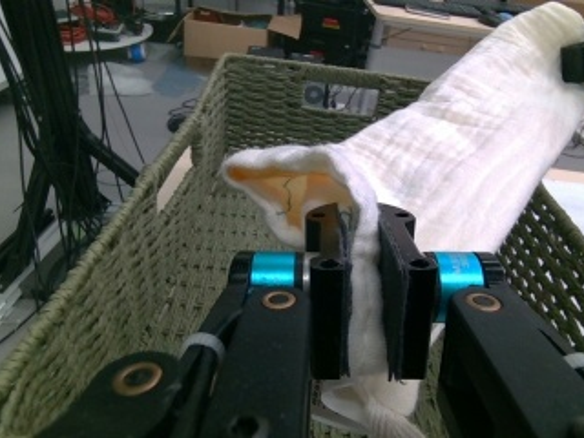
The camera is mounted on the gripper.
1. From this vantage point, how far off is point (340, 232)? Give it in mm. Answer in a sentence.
Point (340, 232) is at a depth of 95 millimetres.
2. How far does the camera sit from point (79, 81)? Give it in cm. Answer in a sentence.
In camera coordinates, point (79, 81) has a depth of 220.7 centimetres.
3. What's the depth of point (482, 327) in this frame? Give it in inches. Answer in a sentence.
From the lens, point (482, 327) is about 2.4 inches away.
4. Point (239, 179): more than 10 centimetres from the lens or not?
yes
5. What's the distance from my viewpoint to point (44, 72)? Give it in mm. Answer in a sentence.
The distance between the lens and point (44, 72) is 1067 millimetres.
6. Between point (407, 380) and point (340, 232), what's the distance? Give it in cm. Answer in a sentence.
Measured in 3D, the distance from point (407, 380) to point (340, 232) is 3.7 centimetres.
